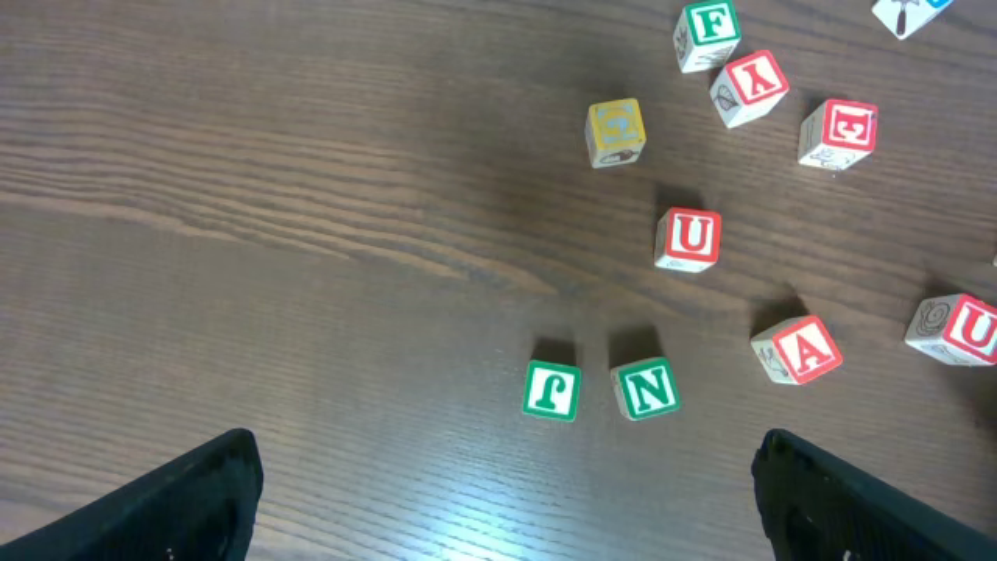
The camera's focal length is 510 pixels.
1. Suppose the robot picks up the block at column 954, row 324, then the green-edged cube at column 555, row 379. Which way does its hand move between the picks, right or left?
left
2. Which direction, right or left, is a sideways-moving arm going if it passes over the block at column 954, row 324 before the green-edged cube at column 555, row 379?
left
